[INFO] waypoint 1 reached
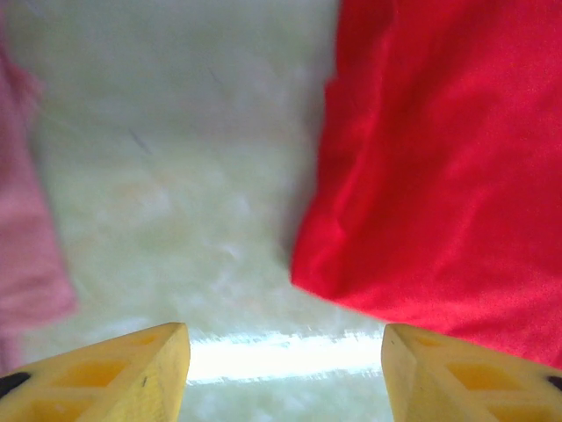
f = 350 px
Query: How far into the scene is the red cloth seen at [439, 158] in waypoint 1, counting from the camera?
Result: The camera is 16.6 centimetres from the red cloth seen at [439, 158] in waypoint 1.
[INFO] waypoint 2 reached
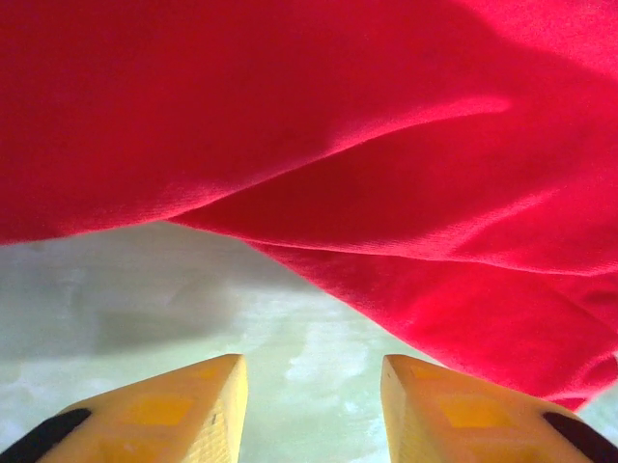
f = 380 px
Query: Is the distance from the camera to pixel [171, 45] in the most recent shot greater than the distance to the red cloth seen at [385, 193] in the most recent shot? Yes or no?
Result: no
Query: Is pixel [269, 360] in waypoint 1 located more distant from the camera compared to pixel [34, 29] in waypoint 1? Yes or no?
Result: yes
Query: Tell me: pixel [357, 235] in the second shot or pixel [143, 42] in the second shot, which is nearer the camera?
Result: It's pixel [143, 42] in the second shot.
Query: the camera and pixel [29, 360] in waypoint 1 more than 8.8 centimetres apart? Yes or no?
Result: yes
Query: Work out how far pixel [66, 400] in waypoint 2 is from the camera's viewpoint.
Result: Around 10.0 centimetres.
